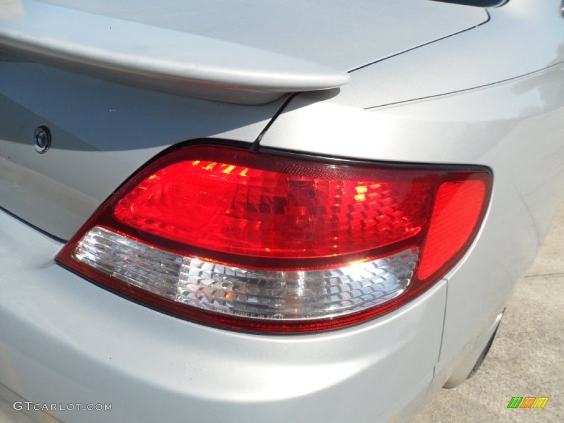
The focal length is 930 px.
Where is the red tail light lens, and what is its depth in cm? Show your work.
Location: (280, 237)
Edge pixels: (60, 254), (479, 224)
Size in the image = sqrt((479 - 60)**2 + (254 - 224)**2) = 420 px
Real size ~ 45.0 cm
Depth = focal length * real size / size in the image = 930 * 45.0 / 420 = 99.6 cm
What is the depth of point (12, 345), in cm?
101.7
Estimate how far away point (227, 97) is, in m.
0.955
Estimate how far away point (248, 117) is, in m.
0.961
